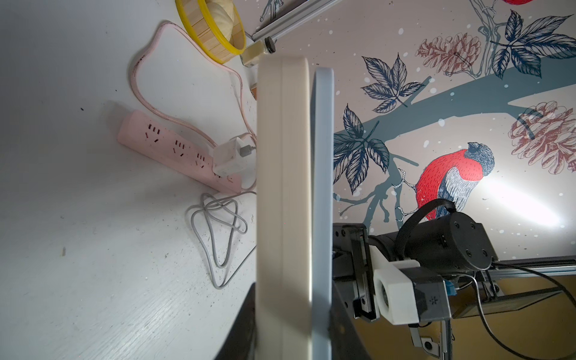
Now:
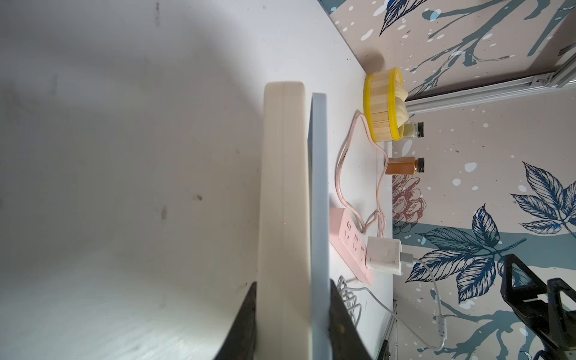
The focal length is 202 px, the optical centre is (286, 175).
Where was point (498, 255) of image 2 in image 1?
[366, 142]
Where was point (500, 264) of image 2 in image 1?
[369, 148]
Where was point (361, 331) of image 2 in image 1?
[248, 241]
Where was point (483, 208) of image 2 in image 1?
[347, 107]
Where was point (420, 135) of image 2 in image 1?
[271, 51]
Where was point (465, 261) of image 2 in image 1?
[347, 158]
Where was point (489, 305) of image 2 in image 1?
[370, 184]
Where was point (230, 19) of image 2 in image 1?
out of view
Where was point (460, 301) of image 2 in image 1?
[352, 191]
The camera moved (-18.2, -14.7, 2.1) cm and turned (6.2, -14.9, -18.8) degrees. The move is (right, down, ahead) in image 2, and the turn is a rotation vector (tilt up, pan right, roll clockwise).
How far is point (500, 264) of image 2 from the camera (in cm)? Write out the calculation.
Same point in image 1: (369, 148)
Lens distortion: small, but non-square pixels can throw off triangulation
Estimated depth: about 64.9 cm
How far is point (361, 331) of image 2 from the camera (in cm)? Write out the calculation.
Same point in image 1: (248, 241)
Lens distortion: small, but non-square pixels can throw off triangulation
Estimated depth: about 44.8 cm
